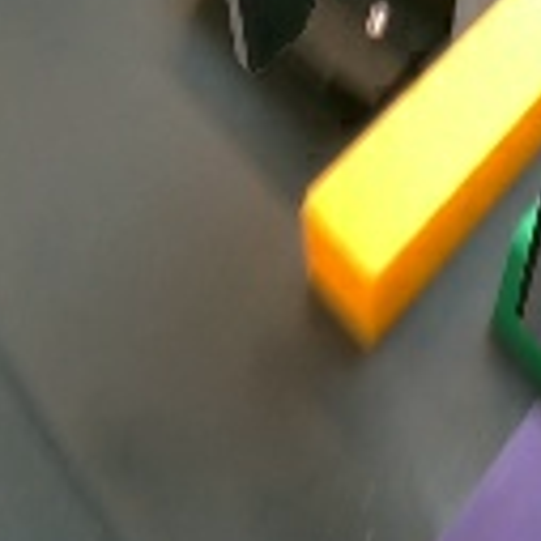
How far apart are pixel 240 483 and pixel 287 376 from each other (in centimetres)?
3.5

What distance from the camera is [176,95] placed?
326 millimetres

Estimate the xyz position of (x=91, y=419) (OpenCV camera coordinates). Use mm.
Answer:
(-66, 42, 259)

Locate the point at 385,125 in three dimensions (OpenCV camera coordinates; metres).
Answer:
(0.045, -0.042, 0.255)

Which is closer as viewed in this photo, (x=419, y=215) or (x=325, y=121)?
(x=419, y=215)

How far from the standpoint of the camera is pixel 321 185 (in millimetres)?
246

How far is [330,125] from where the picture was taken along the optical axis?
12.13 inches

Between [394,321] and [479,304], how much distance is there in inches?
1.39

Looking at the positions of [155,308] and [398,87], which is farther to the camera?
[398,87]

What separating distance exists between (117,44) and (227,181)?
9.0cm

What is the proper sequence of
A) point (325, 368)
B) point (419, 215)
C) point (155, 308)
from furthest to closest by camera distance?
point (155, 308)
point (325, 368)
point (419, 215)

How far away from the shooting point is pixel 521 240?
0.719 feet

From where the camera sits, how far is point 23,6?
0.36 metres

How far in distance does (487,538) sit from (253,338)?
110mm

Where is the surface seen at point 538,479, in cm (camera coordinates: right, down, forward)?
(8.4, 4.9, 19.8)

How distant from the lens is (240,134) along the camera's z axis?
311 mm

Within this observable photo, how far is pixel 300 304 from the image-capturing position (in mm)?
270

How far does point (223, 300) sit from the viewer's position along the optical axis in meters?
0.28

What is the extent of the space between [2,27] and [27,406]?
16.7 cm

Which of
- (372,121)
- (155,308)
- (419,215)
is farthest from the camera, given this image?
(372,121)

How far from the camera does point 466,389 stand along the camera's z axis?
245 millimetres

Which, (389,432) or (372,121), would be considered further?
(372,121)

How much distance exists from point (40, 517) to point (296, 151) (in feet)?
0.51
